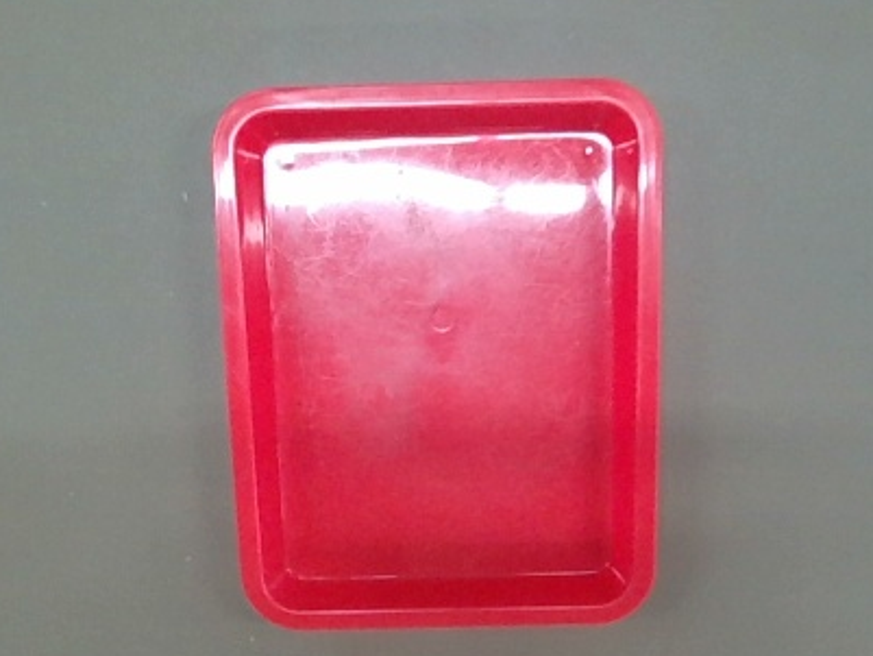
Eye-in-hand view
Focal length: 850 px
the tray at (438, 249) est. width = 26.2 cm
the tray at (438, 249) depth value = 52.9 cm
